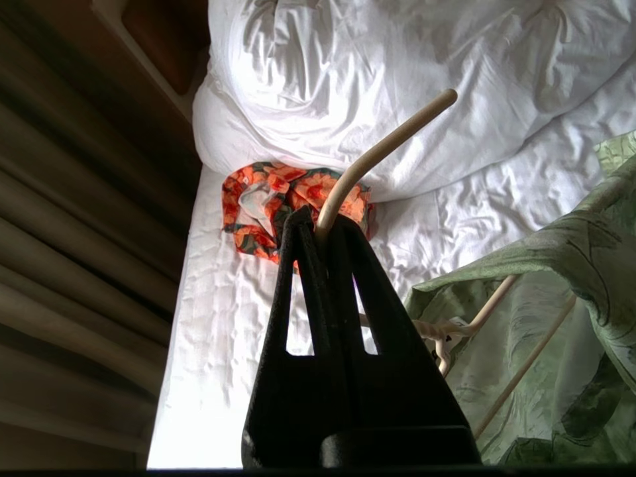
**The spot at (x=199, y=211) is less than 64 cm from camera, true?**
No.

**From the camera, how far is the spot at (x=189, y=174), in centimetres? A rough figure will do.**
The depth is 209 cm.

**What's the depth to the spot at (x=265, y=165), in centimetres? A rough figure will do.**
103 cm.

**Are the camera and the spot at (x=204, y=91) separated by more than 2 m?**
No.

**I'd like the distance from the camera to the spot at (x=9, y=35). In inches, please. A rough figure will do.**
Its depth is about 58 in.

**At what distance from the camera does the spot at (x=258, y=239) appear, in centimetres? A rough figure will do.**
I'd say 102 cm.

